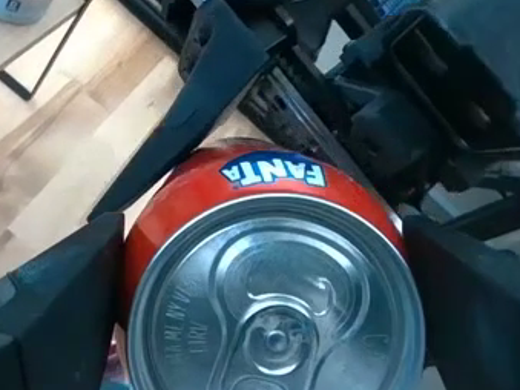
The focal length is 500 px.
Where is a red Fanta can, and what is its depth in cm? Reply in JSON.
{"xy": [263, 275], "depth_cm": 8.8}
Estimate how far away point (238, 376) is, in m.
0.088
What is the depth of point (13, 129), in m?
0.473
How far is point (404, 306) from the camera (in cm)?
8.8
